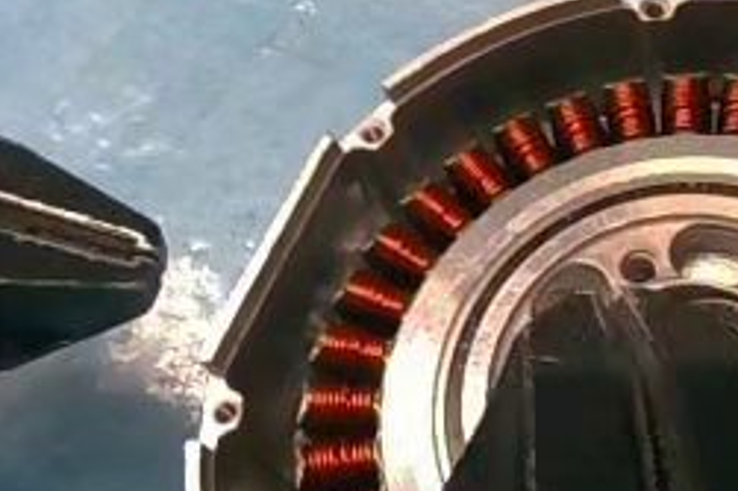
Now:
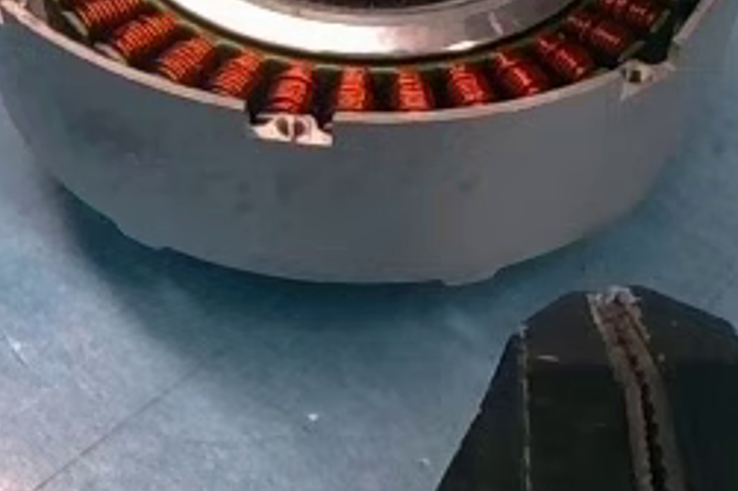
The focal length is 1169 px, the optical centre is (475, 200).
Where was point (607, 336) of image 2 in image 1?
on the gripper
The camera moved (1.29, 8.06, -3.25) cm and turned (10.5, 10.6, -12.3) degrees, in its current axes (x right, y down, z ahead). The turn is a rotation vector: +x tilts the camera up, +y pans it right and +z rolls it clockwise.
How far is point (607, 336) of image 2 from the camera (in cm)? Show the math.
Match in image 1: it moves with the camera, so can't triangulate
Depth ≈ 8.5 cm
